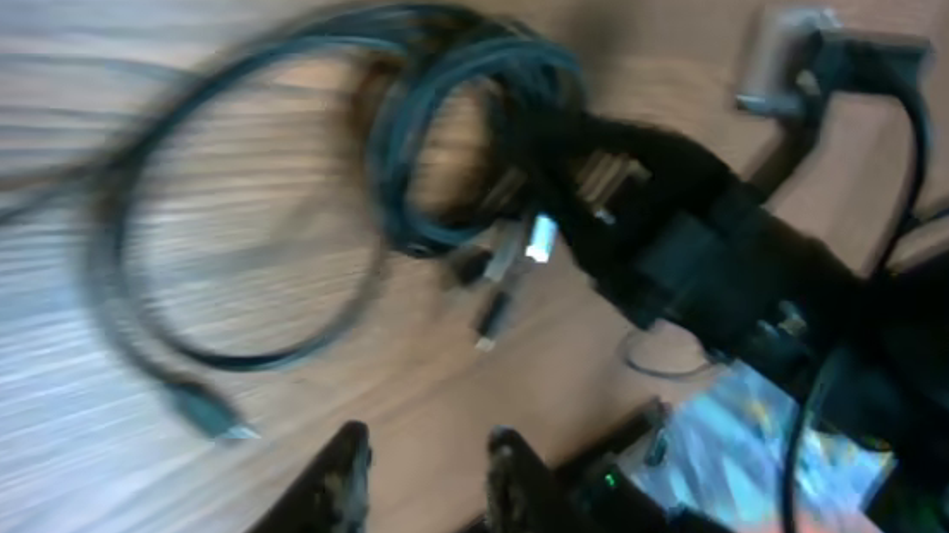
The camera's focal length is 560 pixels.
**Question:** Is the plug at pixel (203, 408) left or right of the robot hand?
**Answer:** Left

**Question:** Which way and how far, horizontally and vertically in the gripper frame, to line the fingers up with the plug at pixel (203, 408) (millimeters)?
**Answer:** Left 95 mm and down 84 mm

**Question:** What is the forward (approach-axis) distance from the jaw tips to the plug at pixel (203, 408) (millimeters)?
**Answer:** 105 mm

